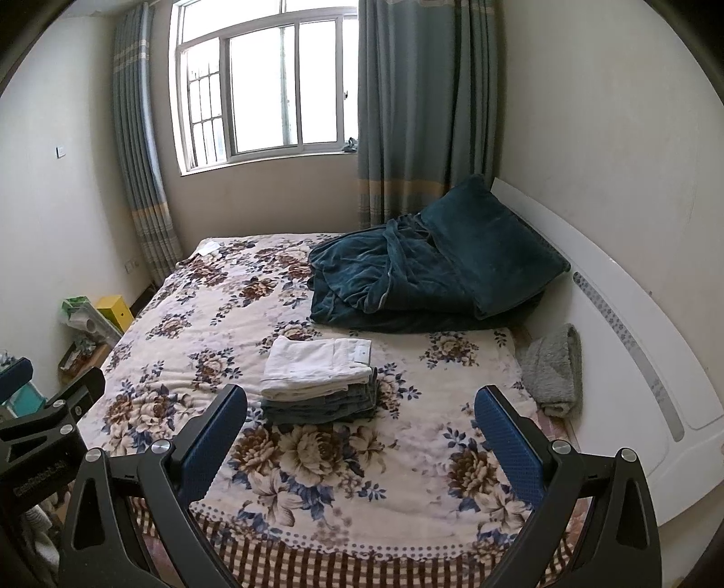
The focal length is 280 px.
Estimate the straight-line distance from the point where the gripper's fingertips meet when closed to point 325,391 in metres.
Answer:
0.59

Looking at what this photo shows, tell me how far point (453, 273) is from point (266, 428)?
0.87 meters

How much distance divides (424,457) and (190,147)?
252.2cm

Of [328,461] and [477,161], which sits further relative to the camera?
[477,161]

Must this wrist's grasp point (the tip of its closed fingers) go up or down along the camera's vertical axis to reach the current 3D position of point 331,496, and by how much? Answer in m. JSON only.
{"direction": "down", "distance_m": 0.439}

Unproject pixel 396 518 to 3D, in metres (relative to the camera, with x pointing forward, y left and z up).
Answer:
(0.525, -0.083, -0.512)

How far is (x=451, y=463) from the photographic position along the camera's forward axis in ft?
2.11

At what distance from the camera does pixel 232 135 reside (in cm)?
163.0

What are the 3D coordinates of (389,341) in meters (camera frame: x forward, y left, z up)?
(1.004, -0.100, -0.128)

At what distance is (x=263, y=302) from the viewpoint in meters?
1.18

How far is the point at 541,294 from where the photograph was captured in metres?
1.01

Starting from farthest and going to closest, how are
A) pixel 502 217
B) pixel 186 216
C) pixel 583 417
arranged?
pixel 186 216
pixel 502 217
pixel 583 417

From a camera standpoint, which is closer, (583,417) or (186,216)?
(583,417)

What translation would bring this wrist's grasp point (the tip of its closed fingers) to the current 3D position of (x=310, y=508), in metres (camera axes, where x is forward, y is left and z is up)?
(0.414, 0.126, -0.458)

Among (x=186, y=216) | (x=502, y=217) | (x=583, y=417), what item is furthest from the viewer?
(x=186, y=216)

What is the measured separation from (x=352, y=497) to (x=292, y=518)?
6.35 inches

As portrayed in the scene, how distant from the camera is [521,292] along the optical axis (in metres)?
0.91

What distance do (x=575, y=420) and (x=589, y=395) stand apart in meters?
0.10

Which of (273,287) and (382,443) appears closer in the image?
(382,443)

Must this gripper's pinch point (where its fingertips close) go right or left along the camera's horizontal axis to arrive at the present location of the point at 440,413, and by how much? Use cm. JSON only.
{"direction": "right", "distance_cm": 23.8}

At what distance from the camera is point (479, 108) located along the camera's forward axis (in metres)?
1.25

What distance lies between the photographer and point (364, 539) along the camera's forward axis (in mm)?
478

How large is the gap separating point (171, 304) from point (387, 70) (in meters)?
1.76

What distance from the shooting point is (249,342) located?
988 millimetres

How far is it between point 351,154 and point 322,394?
1538 mm

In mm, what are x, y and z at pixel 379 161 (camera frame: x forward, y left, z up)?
(1535, -110, 886)

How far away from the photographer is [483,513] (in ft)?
1.67
